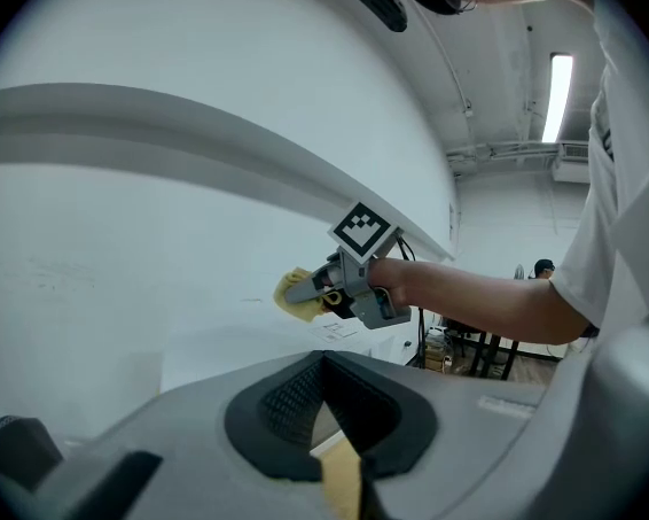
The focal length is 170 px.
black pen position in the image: Not visible.
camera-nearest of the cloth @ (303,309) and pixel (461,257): The cloth @ (303,309).
